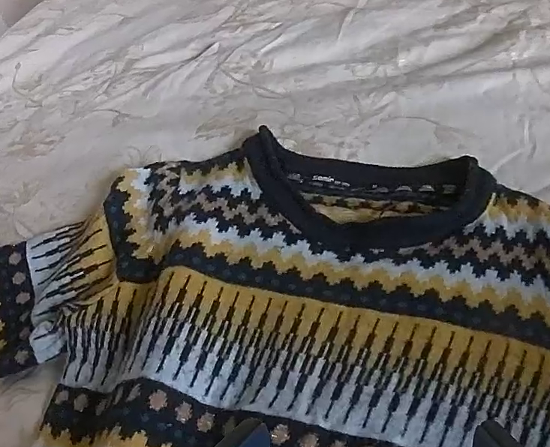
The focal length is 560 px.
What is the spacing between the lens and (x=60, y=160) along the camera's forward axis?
0.531m

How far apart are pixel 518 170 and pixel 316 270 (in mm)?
180

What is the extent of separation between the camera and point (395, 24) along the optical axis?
0.584 meters

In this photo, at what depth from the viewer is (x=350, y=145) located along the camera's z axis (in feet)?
1.487

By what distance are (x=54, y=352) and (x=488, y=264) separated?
31.1 centimetres

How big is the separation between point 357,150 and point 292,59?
17.0 centimetres

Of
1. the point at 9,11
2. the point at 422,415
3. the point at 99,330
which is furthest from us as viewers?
the point at 9,11

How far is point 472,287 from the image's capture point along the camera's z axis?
1.098 ft

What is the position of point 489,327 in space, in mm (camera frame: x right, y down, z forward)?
(129, 62, 314)

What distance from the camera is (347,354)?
12.69 inches

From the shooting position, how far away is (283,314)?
0.350 m

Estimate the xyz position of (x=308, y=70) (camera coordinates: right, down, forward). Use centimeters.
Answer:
(3.0, -15.5, 54.6)

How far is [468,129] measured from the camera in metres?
0.444

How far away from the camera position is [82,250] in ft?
1.371

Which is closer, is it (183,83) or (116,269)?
(116,269)

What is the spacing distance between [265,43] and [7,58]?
39.9cm

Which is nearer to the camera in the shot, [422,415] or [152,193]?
[422,415]

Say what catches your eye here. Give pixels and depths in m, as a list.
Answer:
- small knitted sweater [347, 329]: 0.333 m
- cream quilted bedspread [453, 28]: 0.559 m
